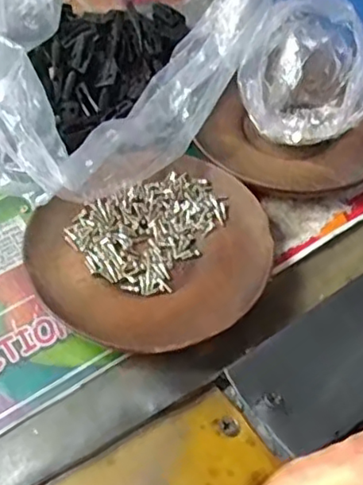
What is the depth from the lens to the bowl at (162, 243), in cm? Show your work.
Edges: (22, 254), (273, 254)
Real span parallel to the image plane ~ 12.1 cm
Span in pixels = 273 - 22 = 251 px
Focal length ~ 610 px
Distance from the camera = focal length * real span / span in pixels = 610 * 12.1 / 251 = 29.4 cm
